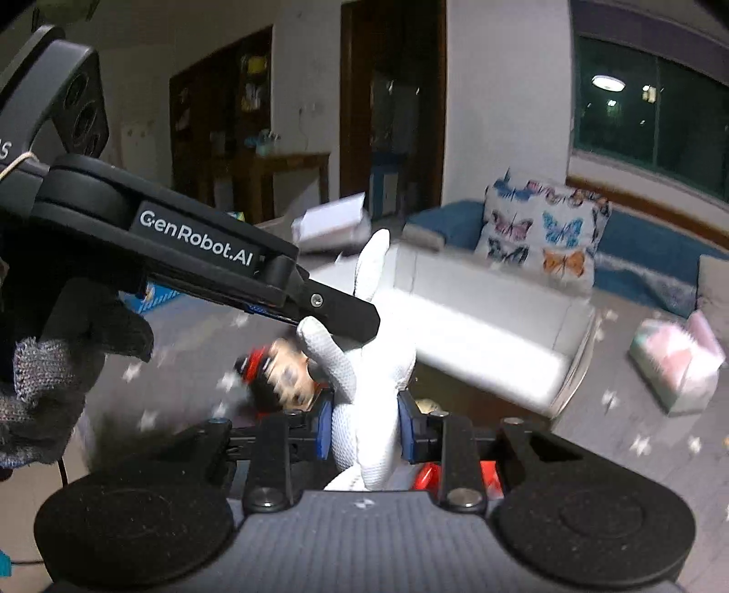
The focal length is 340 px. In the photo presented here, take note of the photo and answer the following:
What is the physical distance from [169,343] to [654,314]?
77.3cm

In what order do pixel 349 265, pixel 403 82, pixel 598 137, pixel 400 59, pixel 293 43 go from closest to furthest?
pixel 349 265, pixel 598 137, pixel 293 43, pixel 400 59, pixel 403 82

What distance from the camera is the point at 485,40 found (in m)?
1.456

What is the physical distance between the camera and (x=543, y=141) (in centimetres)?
159.5

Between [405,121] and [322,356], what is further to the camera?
[405,121]

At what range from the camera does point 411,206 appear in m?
3.788

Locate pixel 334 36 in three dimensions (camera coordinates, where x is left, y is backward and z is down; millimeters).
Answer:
(233, -1959, -2160)

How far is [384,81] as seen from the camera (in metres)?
3.128

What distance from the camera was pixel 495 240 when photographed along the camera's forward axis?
1541 millimetres

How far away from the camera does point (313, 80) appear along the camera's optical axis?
2.246 metres

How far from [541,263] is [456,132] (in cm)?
105.9

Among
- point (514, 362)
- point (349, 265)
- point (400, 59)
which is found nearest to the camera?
point (514, 362)

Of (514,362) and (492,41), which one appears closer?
(514,362)

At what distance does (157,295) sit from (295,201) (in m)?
2.622

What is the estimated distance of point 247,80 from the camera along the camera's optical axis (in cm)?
271.2

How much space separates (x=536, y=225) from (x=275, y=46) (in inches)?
105.79

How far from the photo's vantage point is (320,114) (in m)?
2.367

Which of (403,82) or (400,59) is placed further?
(403,82)

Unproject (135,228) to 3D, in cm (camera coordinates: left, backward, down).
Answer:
(6.3, -7.5, -2.4)

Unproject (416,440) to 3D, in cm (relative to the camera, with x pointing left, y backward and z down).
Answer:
(-1.6, -9.5, 3.7)

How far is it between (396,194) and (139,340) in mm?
3732

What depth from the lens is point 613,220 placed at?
1.388 meters

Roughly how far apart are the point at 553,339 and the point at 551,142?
183.1 cm
